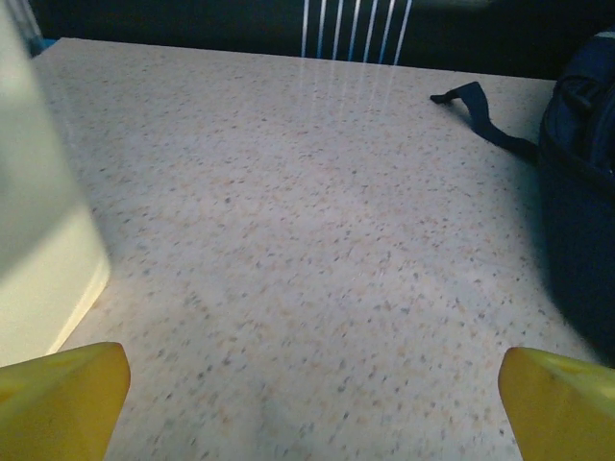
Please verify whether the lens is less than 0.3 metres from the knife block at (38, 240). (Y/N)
Y
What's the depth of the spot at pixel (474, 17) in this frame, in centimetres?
It's roughly 41.0 centimetres from the lens.
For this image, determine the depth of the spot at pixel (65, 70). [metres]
It's about 0.360 metres away.
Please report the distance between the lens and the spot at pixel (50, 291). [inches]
The depth is 6.1 inches.
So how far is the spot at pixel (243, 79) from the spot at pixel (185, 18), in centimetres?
About 11.9 centimetres apart.
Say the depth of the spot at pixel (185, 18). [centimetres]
It's roughly 41.4 centimetres from the lens.
